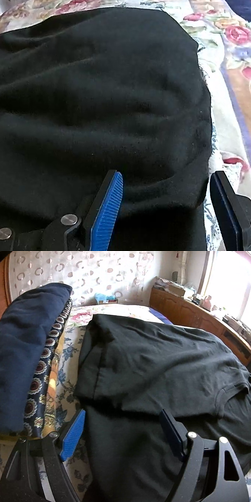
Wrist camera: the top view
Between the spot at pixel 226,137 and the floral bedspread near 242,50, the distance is 12 inches.
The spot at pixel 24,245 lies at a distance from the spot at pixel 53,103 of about 5 inches.
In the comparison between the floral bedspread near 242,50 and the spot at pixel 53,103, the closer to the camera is the spot at pixel 53,103.
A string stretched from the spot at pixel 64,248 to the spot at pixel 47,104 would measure 5 inches.
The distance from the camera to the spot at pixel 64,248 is 3 inches.
